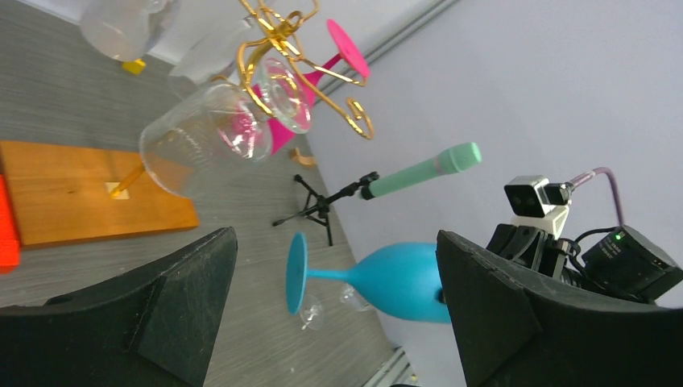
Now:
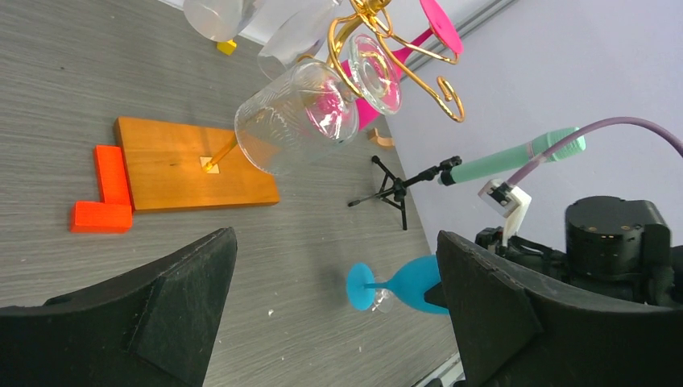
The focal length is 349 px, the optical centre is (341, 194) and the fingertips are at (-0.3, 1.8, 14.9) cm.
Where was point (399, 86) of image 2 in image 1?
[311, 107]
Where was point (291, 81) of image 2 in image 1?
[201, 102]
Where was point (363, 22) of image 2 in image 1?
[273, 46]
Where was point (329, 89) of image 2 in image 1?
[241, 110]
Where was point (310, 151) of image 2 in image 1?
[224, 171]
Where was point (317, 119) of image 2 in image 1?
[230, 139]
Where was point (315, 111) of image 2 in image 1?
[228, 131]
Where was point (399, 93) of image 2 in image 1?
[309, 112]
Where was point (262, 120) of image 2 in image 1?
[171, 142]
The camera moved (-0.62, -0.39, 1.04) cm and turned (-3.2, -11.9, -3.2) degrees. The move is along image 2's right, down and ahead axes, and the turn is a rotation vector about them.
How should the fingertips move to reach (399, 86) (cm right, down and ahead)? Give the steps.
Match in image 1: (311, 107)
Lens distortion: small, but the parallax is too slight for a reliable depth
Depth by eye ≈ 24.5 cm
Right of the camera = (x - centre x) × depth / focal length = (399 - 341) × 24.5 / 349 = 4.1 cm
Down from the camera = (y - centre y) × depth / focal length = (86 - 194) × 24.5 / 349 = -7.6 cm
From the fingertips = (right, down, depth) - fingertips = (4.1, -7.6, 24.5) - (-0.3, 1.8, 14.9) = (4.4, -9.4, 9.6) cm
Between the fingers? no
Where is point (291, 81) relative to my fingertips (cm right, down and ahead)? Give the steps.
Match in image 1: (201, 102)
Lens distortion: small
Without the rotation = (201, 102) rotated by (3.2, 11.9, 3.2) degrees = (284, 81)
Parallax in x = 284 - 291 = -7 px, too small to triangulate
Depth by eye ≈ 23.1 cm
Right of the camera = (x - centre x) × depth / focal length = (291 - 341) × 23.1 / 349 = -3.3 cm
Down from the camera = (y - centre y) × depth / focal length = (81 - 194) × 23.1 / 349 = -7.5 cm
From the fingertips = (right, down, depth) - fingertips = (-3.3, -7.5, 23.1) - (-0.3, 1.8, 14.9) = (-3.0, -9.3, 8.2) cm
Between the fingers? no
